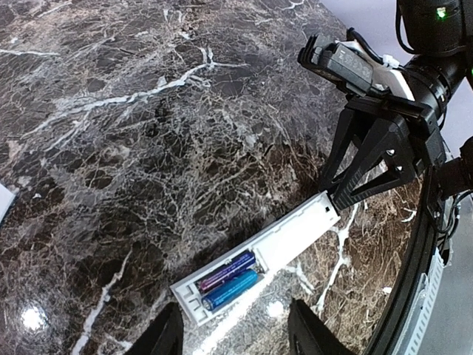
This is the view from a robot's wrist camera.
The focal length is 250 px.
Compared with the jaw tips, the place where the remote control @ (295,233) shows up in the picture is higher.
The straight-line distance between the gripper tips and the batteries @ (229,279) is 60 millimeters.
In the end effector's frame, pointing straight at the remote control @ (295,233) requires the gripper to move down.
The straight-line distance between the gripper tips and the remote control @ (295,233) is 104 millimeters.
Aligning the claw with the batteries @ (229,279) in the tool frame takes 3 millimeters to the left and 33 millimeters down.
